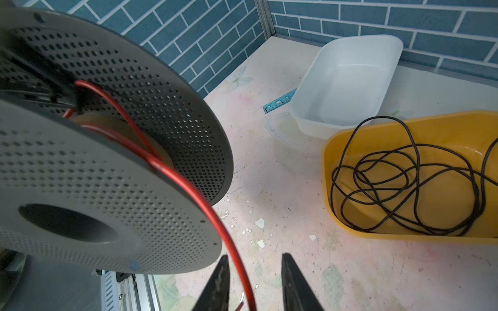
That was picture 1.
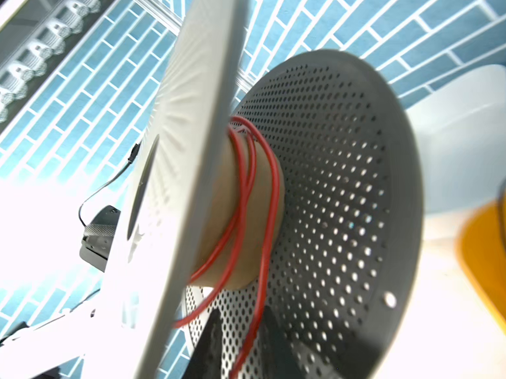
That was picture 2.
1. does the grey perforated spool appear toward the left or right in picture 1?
left
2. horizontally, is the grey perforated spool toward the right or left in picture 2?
right
